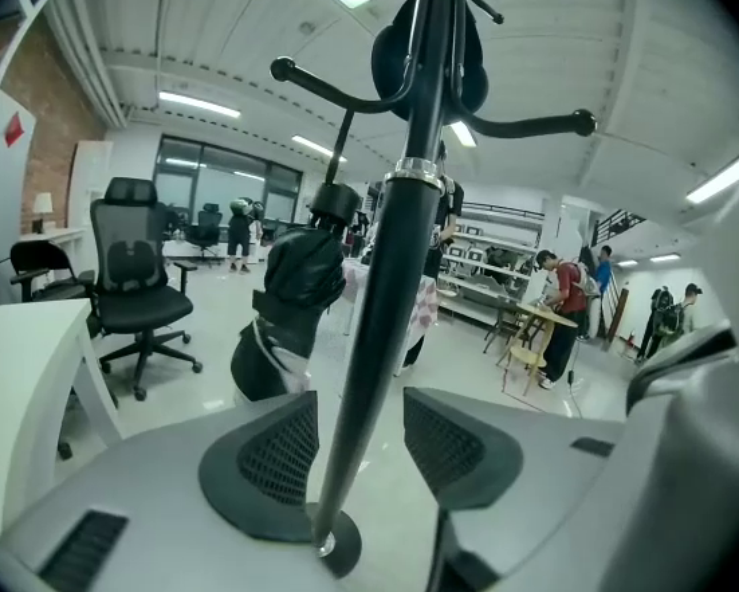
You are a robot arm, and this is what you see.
What is the true 3D distance from the pole located at x=389, y=285 to the spot at x=482, y=155?
(A) 2.62 m (B) 4.04 m
Answer: B
Could you estimate how far the spot at x=323, y=141 is from the camera?
(A) 1.73 m (B) 6.72 m (C) 3.41 m (D) 0.88 m
Answer: C
Need the farther of the spot at x=490, y=153 and the pole located at x=389, y=285 from the camera.
(A) the spot at x=490, y=153 (B) the pole located at x=389, y=285
Answer: A
Who is nearer to the camera, the spot at x=192, y=383 or the spot at x=525, y=210?
(A) the spot at x=192, y=383 (B) the spot at x=525, y=210
Answer: A
